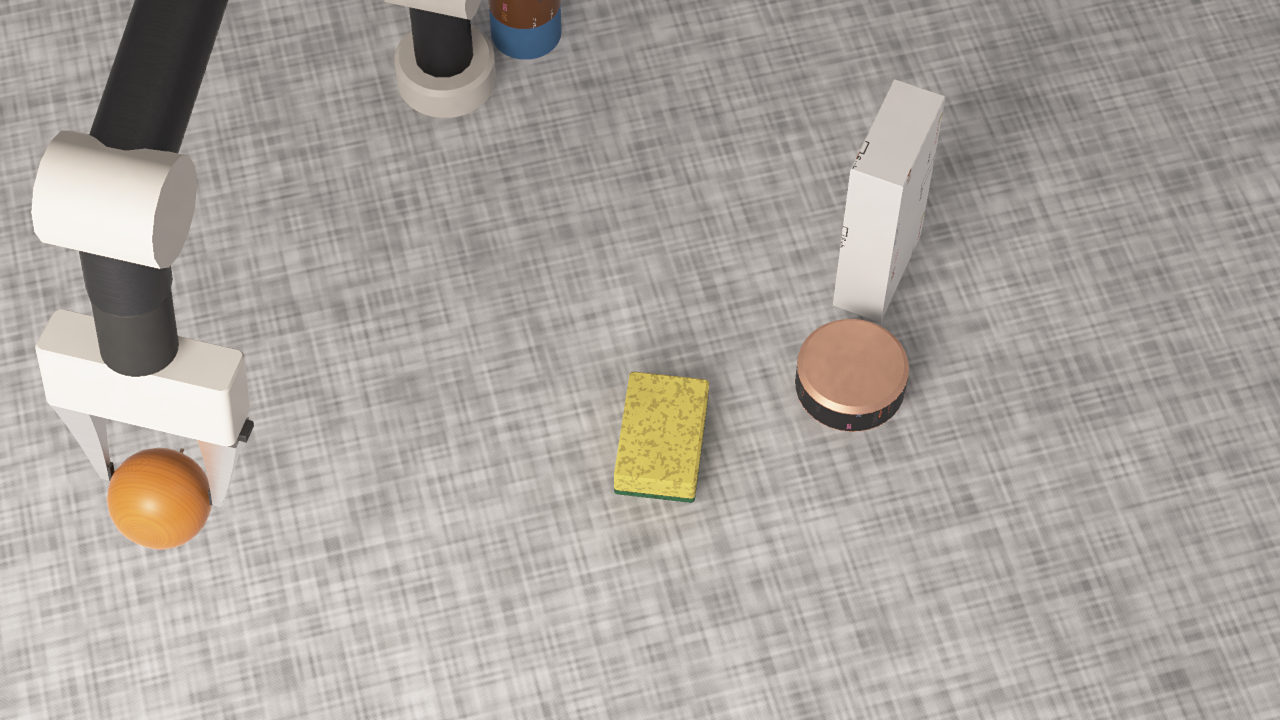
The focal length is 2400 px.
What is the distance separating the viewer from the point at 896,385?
181.3 centimetres

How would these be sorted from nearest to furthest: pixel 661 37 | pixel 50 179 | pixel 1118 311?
pixel 50 179 → pixel 1118 311 → pixel 661 37

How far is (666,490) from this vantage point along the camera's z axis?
70.35 inches

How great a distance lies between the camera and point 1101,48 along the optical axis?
203.0 cm

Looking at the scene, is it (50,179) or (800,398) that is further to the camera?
(800,398)

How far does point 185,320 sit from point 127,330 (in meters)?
0.537

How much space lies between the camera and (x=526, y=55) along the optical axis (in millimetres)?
2017

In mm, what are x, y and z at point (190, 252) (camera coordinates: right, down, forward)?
(-359, -86, 1917)

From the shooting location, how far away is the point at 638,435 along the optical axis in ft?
5.900

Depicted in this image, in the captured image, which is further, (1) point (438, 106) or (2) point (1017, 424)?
(1) point (438, 106)

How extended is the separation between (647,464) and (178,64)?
0.594 m

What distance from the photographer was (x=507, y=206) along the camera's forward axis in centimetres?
194.2

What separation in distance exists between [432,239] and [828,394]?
1.152ft

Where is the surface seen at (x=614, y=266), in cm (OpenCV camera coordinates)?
(-2.0, -7.4, 191.2)

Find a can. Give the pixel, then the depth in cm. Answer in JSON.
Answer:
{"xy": [851, 375], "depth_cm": 181.8}

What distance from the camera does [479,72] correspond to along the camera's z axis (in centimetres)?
197.0

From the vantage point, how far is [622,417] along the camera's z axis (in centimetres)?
183.8

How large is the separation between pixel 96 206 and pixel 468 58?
2.395ft

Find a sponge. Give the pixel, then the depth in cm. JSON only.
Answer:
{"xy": [661, 437], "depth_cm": 179.7}
